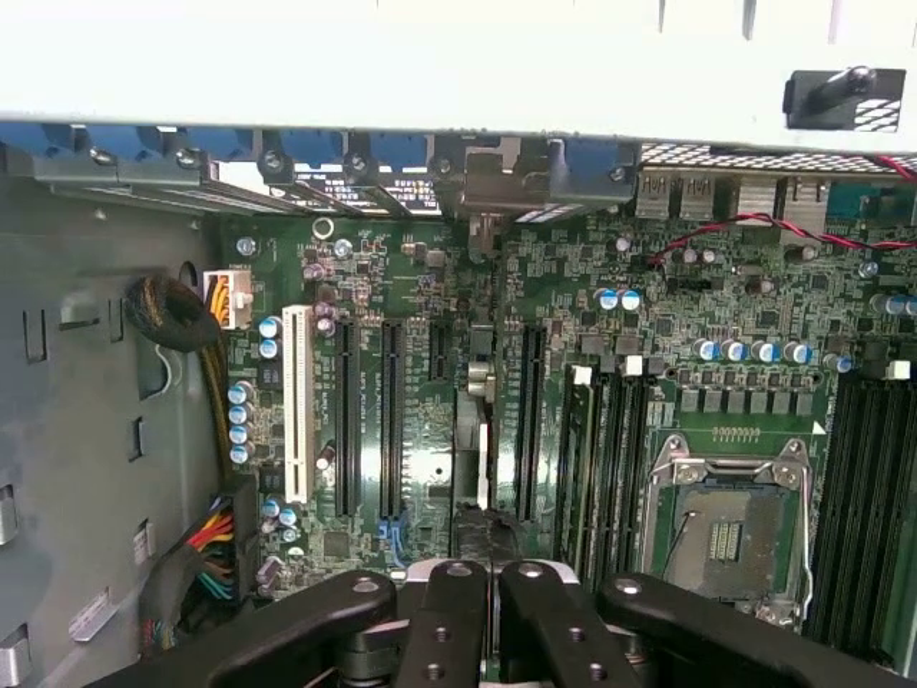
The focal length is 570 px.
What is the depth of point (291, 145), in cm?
12.1
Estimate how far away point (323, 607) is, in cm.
9.2
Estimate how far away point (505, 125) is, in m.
0.092
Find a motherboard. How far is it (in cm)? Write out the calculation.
Pixel: (588, 380)
Opposite edges: (229, 390), (894, 434)
Apparent size = √((894 - 229)² + (434 - 390)²) = 666 px
Actual size ≈ 29.7 cm
Distance from the camera = focal length × actual size / apparent size = 570 × 29.7 / 666 = 25.4 cm
